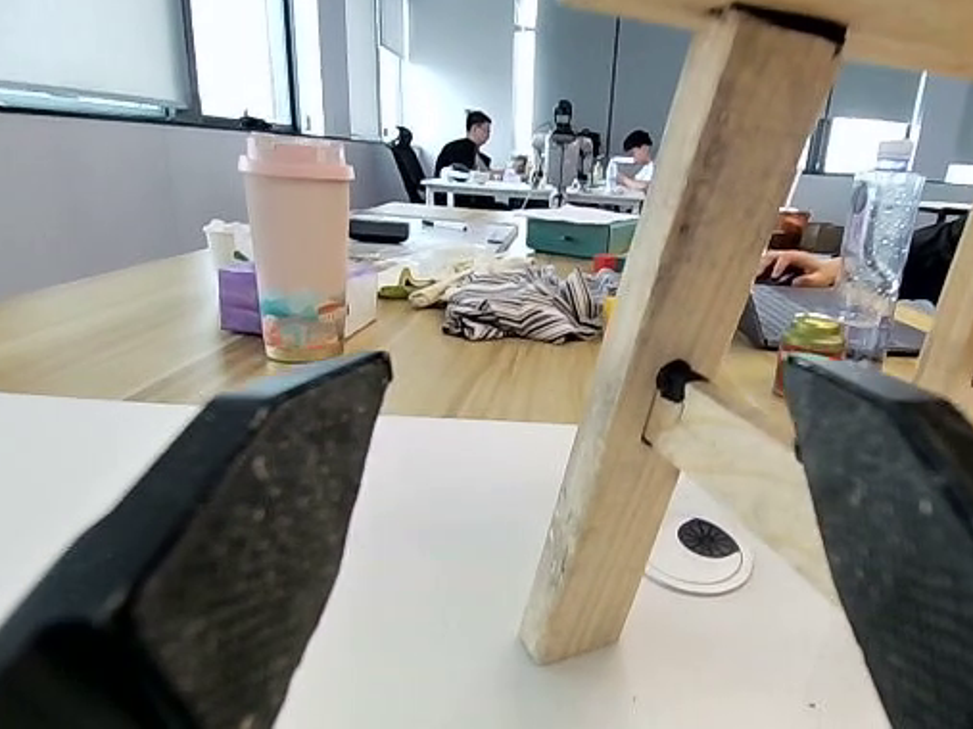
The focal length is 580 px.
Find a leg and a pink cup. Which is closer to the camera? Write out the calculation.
Leg: pixel (755, 81), depth ≈ 13.6 cm
Pink cup: pixel (294, 177), depth ≈ 44.3 cm
Depths: 13.6 < 44.3
Answer: leg
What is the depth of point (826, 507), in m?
0.081
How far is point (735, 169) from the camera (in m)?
0.145
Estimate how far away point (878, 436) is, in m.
0.069
